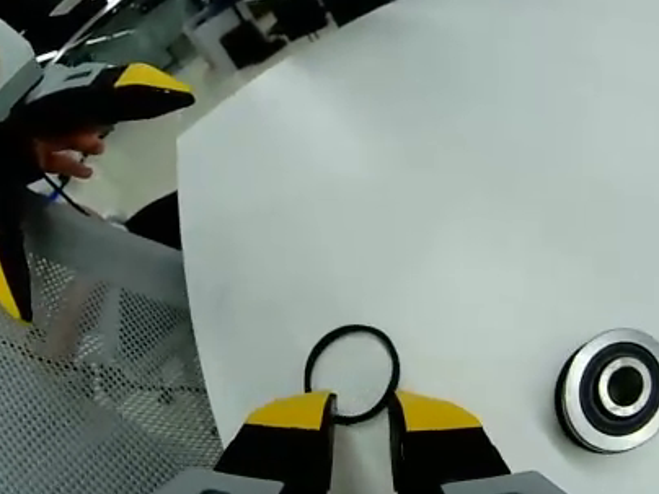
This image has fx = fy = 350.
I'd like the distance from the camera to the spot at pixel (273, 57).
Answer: Maybe 121.5 inches.
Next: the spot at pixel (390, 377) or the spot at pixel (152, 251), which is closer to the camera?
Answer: That would be the spot at pixel (390, 377).
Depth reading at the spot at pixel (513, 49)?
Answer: Roughly 8.9 inches.
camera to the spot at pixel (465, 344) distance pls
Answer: Around 4.9 inches.
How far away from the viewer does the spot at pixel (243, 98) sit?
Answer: It's about 16.0 inches away.
